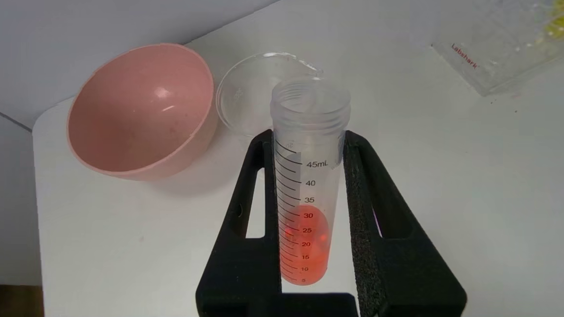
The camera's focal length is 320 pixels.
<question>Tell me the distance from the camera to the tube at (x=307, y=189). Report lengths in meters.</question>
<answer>0.125 metres</answer>
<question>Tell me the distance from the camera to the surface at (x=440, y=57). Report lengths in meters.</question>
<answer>0.356 metres</answer>
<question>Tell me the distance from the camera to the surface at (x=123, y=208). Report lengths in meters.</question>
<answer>0.348 metres</answer>
